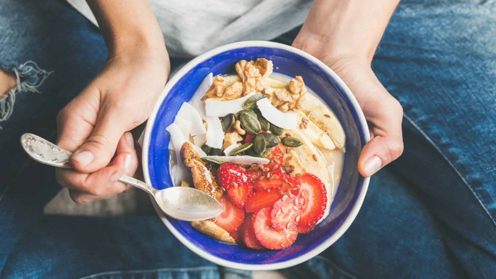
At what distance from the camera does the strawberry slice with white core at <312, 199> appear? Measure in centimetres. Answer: roughly 34.8 centimetres
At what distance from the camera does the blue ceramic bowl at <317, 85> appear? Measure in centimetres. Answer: roughly 36.8 centimetres
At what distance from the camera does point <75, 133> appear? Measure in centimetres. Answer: roughly 33.5 centimetres
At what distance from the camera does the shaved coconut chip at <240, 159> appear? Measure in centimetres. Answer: roughly 35.1 centimetres
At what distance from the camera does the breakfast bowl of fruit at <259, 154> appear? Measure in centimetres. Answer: roughly 35.6 centimetres
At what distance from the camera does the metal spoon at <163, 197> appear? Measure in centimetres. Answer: roughly 34.3 centimetres
